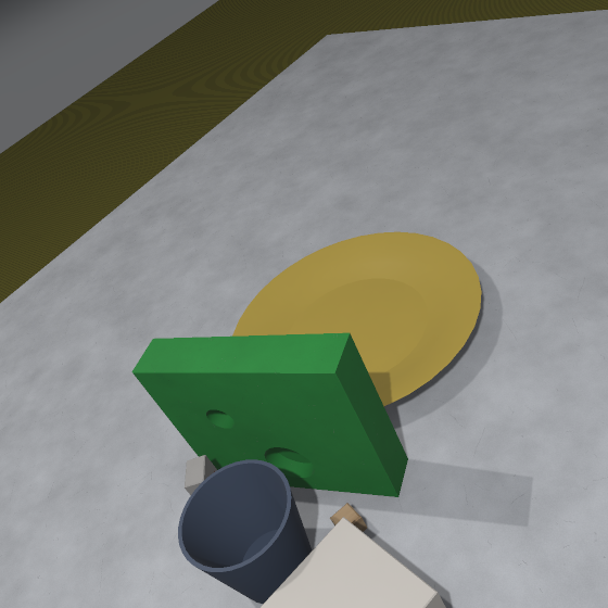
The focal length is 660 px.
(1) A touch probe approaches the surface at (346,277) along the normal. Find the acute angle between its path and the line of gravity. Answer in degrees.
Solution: 17°.
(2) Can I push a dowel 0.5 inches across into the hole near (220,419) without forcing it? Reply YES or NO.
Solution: YES.
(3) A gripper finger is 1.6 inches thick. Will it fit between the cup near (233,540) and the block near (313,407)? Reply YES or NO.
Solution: NO.
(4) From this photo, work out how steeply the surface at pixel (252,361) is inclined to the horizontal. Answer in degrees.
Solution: 0°.
